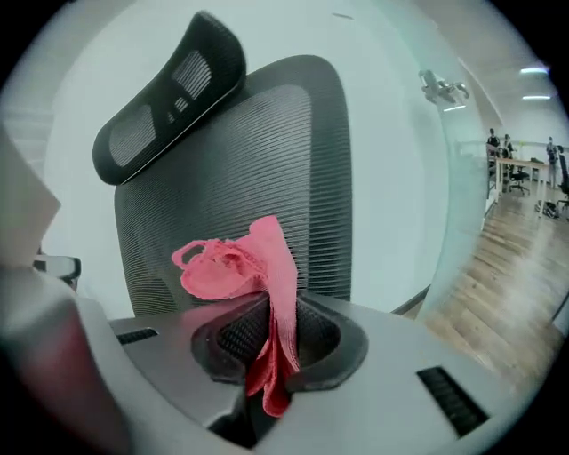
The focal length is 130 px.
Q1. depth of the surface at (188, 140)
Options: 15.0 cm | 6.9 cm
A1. 15.0 cm

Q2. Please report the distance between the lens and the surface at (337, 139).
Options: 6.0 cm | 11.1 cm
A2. 11.1 cm

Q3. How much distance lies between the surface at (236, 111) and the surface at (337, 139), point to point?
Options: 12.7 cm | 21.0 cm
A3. 12.7 cm

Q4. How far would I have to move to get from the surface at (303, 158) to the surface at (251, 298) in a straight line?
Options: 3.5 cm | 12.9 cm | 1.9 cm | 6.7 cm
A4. 12.9 cm

